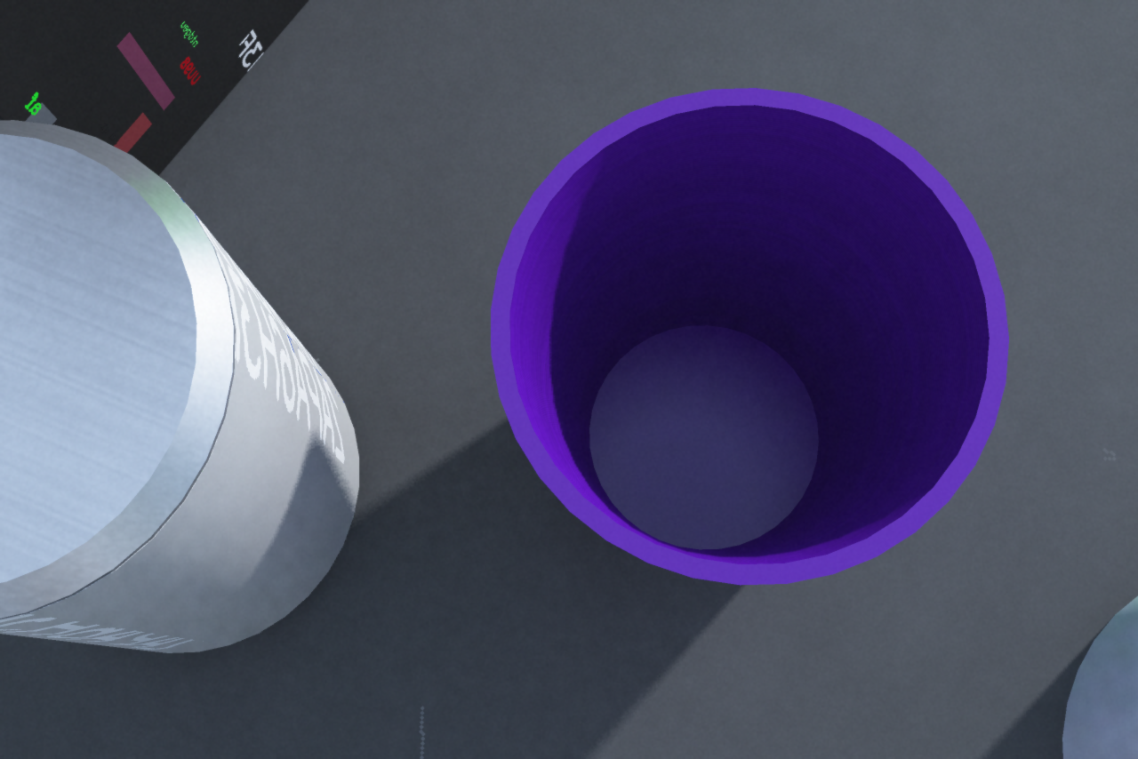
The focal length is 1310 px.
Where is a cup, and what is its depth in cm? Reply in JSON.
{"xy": [749, 336], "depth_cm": 29.0}
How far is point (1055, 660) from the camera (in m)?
0.276
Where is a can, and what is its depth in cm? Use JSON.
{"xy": [150, 416], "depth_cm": 17.9}
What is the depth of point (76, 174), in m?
0.188
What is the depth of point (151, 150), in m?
0.296
